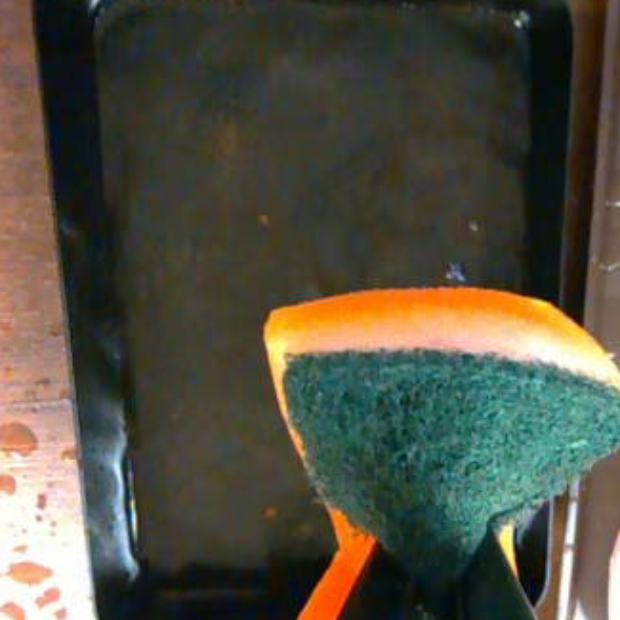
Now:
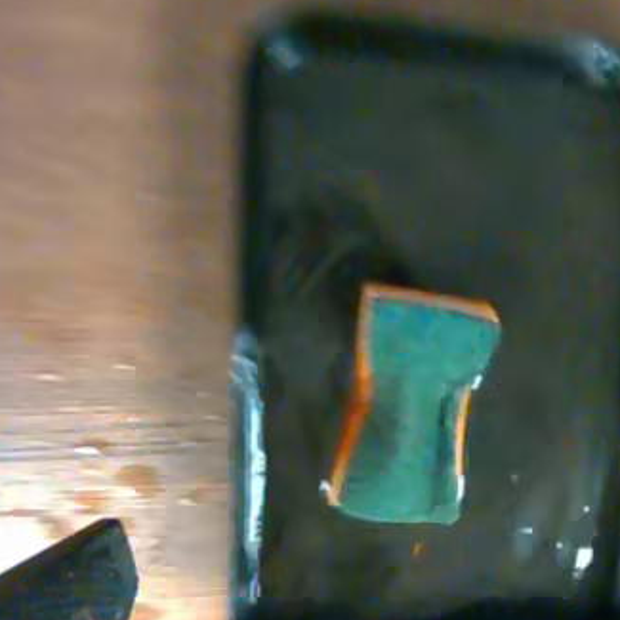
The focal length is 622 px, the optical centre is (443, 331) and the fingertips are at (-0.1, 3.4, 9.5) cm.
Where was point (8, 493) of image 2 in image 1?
out of view
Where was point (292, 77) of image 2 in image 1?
[100, 12]
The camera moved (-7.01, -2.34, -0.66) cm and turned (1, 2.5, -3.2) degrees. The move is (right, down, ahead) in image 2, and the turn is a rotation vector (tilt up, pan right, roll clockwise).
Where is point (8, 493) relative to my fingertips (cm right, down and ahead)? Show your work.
Match in image 1: out of view, so can't triangulate
Depth by eye ≈ 25.7 cm
Right of the camera ≈ -18.2 cm
Down from the camera ≈ 6.8 cm
Offset = (right, down, depth) - fingertips = (-18.2, 6.8, 25.7) - (-0.1, 3.4, 9.5) = (-18.1, 3.4, 16.2) cm
Would closing now pinch that exact spot? no
